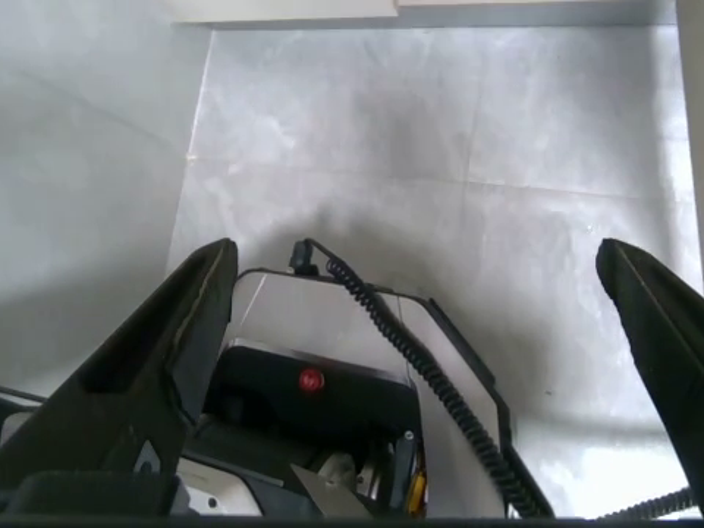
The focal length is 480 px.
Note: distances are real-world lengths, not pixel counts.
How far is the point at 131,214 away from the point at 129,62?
0.864 feet

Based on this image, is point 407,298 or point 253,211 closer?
point 407,298

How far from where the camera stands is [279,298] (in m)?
0.617

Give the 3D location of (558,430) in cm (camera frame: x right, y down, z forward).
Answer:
(31.5, 25.5, 72.0)

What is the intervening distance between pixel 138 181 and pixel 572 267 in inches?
30.28

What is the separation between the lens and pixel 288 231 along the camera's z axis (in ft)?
2.989

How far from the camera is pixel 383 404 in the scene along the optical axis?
0.558 m

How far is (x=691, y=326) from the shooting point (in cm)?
10.5

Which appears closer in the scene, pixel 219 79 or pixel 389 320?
pixel 389 320

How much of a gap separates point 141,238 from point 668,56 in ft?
3.119

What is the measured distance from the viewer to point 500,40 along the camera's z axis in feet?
2.625

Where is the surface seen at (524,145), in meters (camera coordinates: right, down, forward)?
(0.283, -0.194, 0.776)

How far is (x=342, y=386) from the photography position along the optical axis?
1.890 feet

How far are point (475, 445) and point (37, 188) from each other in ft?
2.343

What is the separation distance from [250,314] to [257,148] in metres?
0.435

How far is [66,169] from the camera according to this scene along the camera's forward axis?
78.8cm

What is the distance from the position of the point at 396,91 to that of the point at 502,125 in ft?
0.655

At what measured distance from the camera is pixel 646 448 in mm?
674

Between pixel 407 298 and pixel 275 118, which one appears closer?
pixel 407 298

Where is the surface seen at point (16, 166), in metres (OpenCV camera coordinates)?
(-0.475, -0.139, 0.719)

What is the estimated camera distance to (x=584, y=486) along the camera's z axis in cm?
69.9
